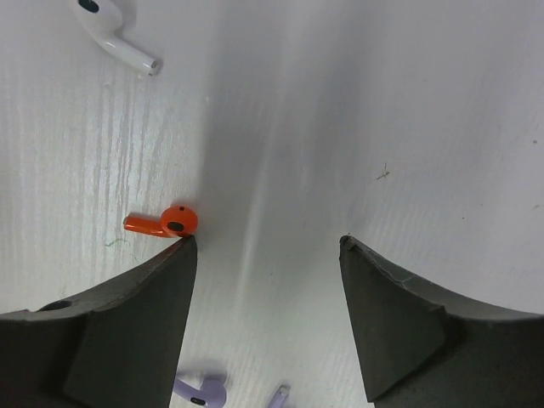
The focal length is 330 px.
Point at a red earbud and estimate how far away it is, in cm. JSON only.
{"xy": [178, 221], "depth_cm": 14.2}
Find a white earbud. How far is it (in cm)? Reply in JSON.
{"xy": [100, 17], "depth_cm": 11.0}
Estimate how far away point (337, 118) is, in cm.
14.1
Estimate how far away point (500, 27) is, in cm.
13.5
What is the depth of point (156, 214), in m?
0.15
